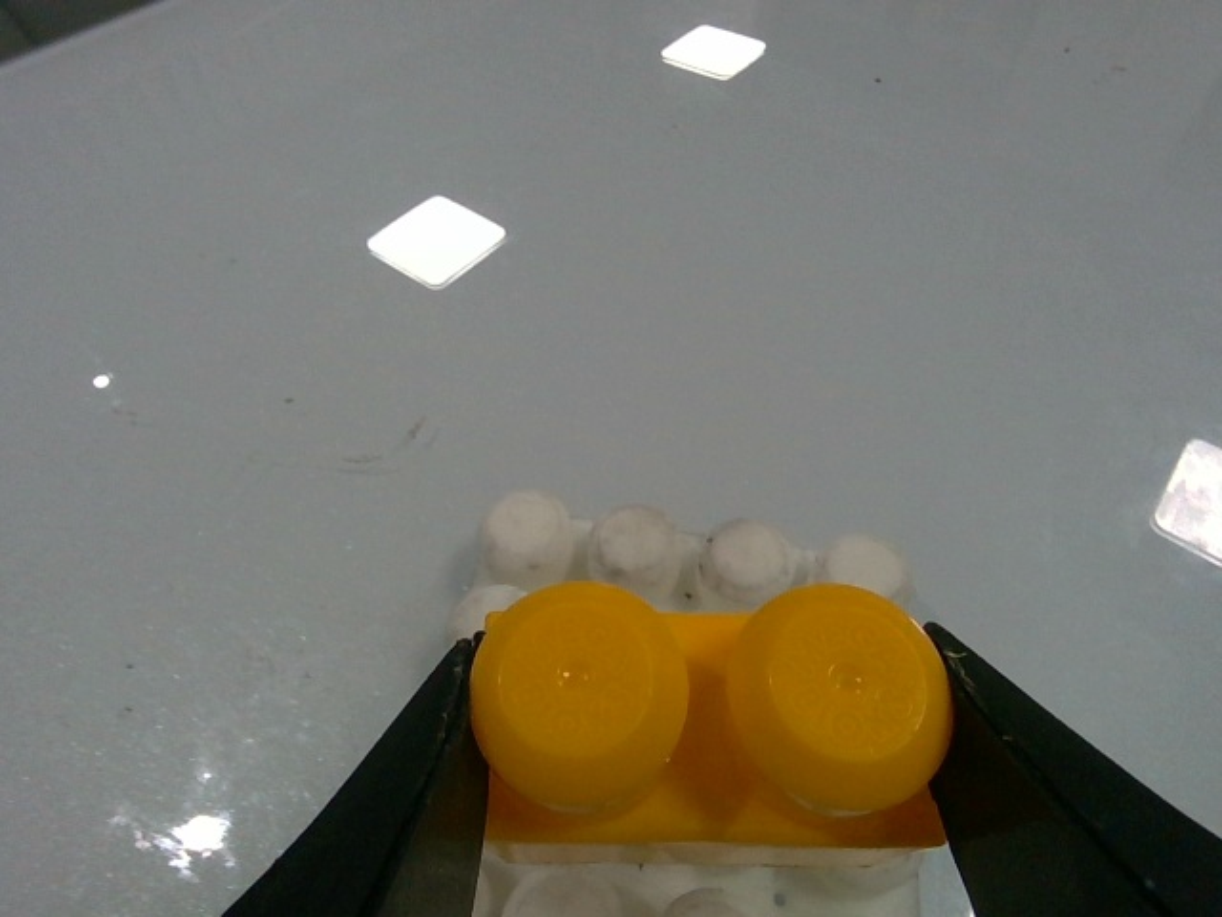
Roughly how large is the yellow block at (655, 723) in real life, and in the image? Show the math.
Real size ≈ 5.2 cm
Endpoints: (474, 722), (949, 726)
Size in the image = sqrt((949 - 474)^2 + (726 - 722)^2) = 475 px
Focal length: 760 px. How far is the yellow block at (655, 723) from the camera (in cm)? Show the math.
Depth = focal length * real size / size in the image = 760 * 5.2 / 475 = 8.3 cm
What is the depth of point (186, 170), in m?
0.383
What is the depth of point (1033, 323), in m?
0.315
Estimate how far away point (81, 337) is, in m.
0.310
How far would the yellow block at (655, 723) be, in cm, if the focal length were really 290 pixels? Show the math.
Depth = focal length * real size / size in the image = 290 * 5.2 / 475 = 3.2 cm
